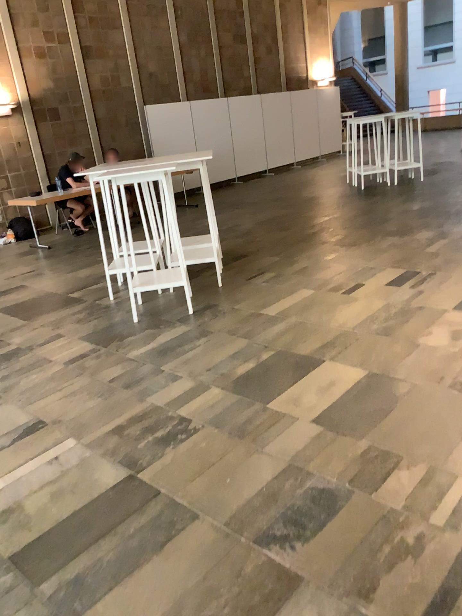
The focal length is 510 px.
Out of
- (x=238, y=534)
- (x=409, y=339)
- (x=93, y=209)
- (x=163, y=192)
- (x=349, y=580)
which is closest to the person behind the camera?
(x=349, y=580)

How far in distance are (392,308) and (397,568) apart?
233 cm

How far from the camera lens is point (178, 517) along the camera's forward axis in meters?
2.05

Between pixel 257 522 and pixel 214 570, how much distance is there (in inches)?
10.4

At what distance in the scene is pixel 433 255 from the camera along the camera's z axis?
15.8 ft

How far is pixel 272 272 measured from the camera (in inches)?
195

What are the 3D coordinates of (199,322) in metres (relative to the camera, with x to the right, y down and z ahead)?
(-0.24, 0.17, 4.01)

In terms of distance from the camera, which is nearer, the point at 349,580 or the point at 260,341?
the point at 349,580

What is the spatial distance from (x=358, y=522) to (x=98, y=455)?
1276 millimetres

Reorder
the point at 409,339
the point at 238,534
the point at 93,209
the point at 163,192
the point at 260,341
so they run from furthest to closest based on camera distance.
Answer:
1. the point at 93,209
2. the point at 163,192
3. the point at 260,341
4. the point at 409,339
5. the point at 238,534

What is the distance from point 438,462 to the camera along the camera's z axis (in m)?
2.17

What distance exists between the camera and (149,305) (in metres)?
4.50

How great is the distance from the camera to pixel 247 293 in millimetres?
4488

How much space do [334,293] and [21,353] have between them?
2.50m

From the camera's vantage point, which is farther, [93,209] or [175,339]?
[93,209]

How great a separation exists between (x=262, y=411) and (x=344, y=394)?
45cm

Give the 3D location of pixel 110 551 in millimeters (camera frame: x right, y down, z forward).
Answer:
(-446, 934, 1919)

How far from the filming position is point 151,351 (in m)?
3.62

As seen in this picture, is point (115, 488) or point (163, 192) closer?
point (115, 488)

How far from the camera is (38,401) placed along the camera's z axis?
312 centimetres

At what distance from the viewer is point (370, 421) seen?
2502 millimetres

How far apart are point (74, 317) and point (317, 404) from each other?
2590mm

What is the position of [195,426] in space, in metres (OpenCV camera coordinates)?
(-0.18, 0.65, 2.66)
